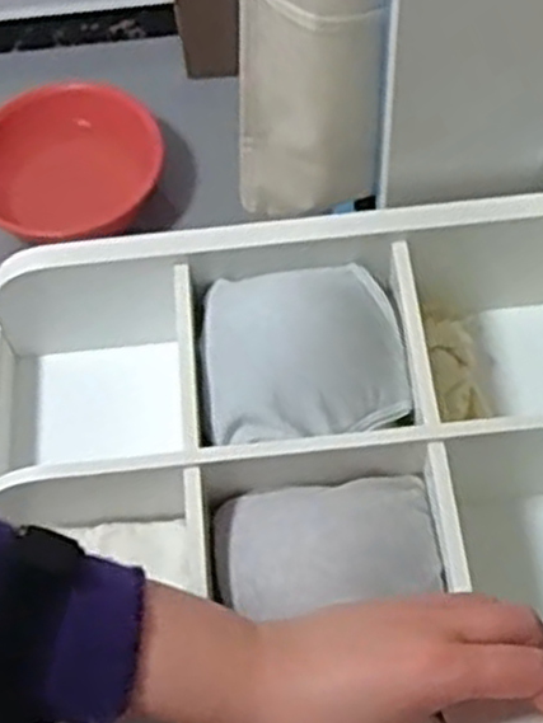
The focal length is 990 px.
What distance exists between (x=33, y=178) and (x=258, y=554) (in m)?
1.435

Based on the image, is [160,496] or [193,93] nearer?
[160,496]

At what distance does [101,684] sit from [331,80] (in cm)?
40.1

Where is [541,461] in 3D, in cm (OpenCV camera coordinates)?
(17.5, 6.5, 63.7)

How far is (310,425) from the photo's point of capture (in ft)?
1.850

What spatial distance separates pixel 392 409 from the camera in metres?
0.585

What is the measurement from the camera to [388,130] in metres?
0.622

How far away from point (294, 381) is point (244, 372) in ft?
0.106

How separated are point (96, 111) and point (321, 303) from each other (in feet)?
4.526

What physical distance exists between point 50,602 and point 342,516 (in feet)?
0.696

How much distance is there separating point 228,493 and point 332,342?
10.9 centimetres

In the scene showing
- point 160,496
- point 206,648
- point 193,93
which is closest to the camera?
point 206,648

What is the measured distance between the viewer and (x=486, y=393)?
647 mm

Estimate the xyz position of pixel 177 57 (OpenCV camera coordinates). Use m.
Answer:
(-0.191, -0.614, 2.094)

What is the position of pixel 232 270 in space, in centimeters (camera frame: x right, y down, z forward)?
(-2.5, -5.7, 63.7)

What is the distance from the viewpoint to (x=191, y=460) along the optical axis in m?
0.550

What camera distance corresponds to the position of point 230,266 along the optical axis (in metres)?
0.635

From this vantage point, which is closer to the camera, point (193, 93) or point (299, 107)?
point (299, 107)

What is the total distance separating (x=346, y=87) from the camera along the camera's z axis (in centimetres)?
61.5

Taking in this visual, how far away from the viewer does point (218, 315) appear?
0.624m

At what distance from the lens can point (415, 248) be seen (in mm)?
631

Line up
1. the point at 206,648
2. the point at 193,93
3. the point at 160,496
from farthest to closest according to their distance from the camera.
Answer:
the point at 193,93, the point at 160,496, the point at 206,648
